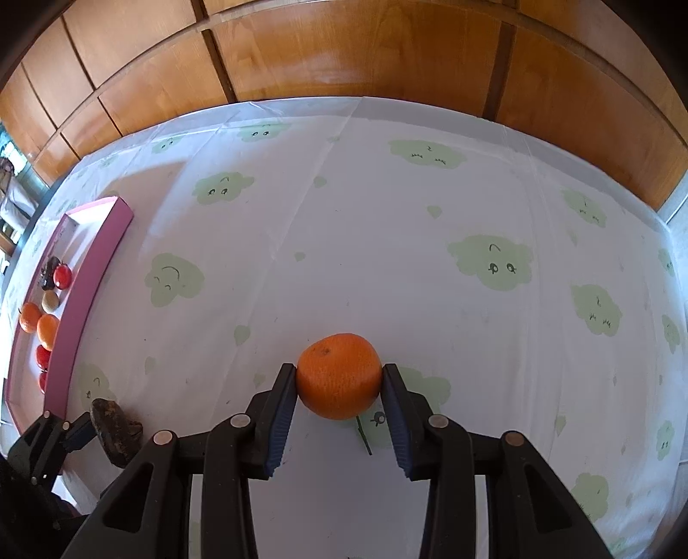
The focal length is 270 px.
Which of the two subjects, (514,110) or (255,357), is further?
(514,110)

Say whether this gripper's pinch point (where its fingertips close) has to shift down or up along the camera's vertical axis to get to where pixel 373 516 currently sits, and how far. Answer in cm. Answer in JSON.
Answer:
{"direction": "down", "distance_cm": 7.9}

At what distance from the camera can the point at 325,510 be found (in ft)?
0.36

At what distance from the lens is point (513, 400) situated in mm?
123

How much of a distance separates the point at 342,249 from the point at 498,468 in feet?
0.49

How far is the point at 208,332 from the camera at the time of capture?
157mm

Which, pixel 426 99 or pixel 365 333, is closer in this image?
pixel 365 333

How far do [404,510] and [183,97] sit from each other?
23.83 inches

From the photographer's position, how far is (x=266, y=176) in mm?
211

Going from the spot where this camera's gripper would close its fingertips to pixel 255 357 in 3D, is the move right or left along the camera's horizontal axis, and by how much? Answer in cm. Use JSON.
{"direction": "left", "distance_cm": 5.0}

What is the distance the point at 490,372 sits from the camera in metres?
0.13

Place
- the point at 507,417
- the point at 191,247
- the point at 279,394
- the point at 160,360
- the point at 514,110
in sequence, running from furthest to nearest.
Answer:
the point at 514,110
the point at 191,247
the point at 160,360
the point at 507,417
the point at 279,394

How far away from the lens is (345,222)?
18.1cm

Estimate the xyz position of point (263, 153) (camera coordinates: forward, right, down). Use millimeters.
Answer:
(226, -75, -145)

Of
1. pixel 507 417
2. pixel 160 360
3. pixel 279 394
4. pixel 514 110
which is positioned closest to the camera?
pixel 279 394

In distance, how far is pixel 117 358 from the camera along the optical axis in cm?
15.3

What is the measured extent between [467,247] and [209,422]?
0.661ft

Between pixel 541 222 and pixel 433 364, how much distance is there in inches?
6.30

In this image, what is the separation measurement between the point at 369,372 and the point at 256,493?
9.8 cm

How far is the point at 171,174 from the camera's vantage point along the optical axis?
9.35 inches

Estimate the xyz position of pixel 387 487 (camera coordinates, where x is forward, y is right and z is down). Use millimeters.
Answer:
(112, 26, 99)

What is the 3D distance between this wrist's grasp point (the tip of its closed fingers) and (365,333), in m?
0.03

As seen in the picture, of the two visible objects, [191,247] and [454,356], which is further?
[191,247]

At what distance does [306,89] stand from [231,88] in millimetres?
134

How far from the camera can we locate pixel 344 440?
0.12 metres

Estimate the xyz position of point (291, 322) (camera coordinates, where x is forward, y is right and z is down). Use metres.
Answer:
(0.155, -0.028, 0.013)

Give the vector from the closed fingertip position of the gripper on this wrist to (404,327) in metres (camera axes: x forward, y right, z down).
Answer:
(0.019, 0.037, -0.021)
